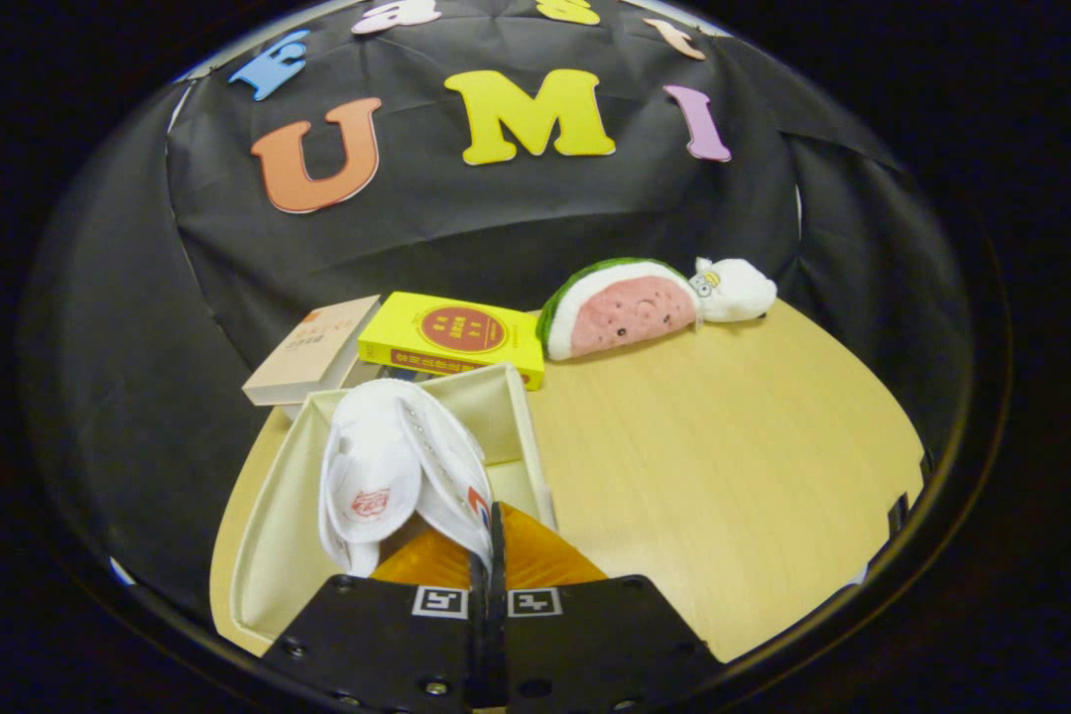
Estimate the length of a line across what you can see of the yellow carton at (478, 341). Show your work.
Physical span ≈ 26.9 cm
Edge pixels: (367, 324), (542, 352)
Span in the image = √((542 - 367)² + (352 - 324)²) = 177 px
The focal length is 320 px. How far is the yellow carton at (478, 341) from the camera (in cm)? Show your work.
Depth = focal length · physical span / span in the image = 320 · 26.9 / 177 = 48.6 cm
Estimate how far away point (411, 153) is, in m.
0.531
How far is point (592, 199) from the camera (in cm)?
63.5
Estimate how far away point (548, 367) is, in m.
0.505
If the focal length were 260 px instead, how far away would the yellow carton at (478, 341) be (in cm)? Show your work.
Depth = focal length · physical span / span in the image = 260 · 26.9 / 177 = 39.5 cm
